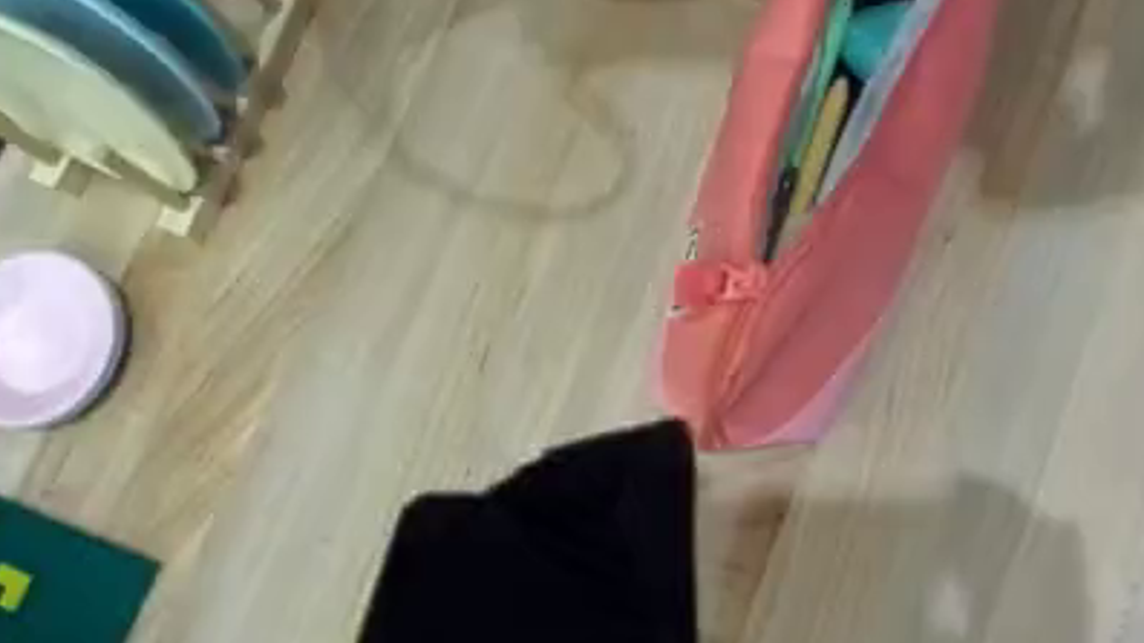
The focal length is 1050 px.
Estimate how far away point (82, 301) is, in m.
0.465
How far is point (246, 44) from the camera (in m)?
0.477
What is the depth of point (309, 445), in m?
0.456
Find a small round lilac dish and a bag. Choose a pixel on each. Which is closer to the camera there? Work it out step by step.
Small round lilac dish: at (36, 330), depth ≈ 46.7 cm
Bag: at (791, 275), depth ≈ 35.9 cm
Comparison: 35.9 < 46.7
Answer: bag
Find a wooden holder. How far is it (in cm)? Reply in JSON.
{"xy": [67, 174], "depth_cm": 47.7}
